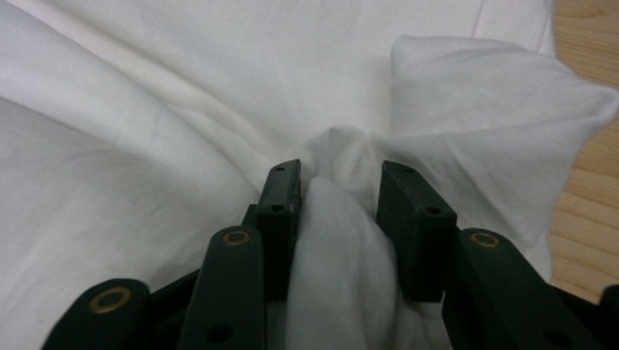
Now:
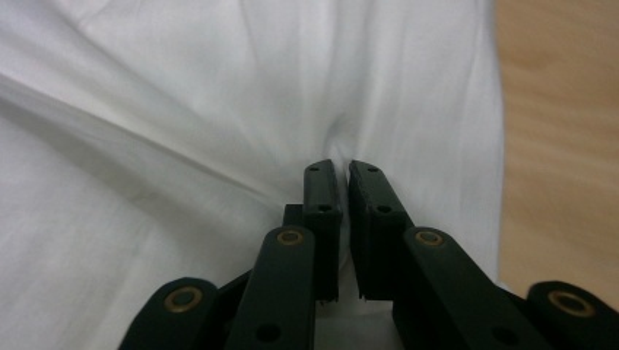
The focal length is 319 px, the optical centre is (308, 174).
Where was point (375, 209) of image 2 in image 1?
on the gripper
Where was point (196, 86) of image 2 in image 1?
hidden
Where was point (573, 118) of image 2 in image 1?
out of view
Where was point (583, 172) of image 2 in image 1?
out of view
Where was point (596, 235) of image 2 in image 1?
out of view
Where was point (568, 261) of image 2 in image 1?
out of view
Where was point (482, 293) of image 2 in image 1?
on the gripper
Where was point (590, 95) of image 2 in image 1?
out of view
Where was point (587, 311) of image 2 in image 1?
on the gripper
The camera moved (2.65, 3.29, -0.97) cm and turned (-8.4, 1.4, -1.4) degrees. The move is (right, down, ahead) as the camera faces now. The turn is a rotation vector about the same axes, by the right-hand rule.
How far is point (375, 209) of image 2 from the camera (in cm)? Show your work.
In image 1: it moves with the camera, so can't triangulate
Estimated depth ≈ 7.8 cm
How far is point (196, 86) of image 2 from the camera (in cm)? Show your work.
In image 1: hidden, so can't triangulate
Estimated depth ≈ 11.7 cm
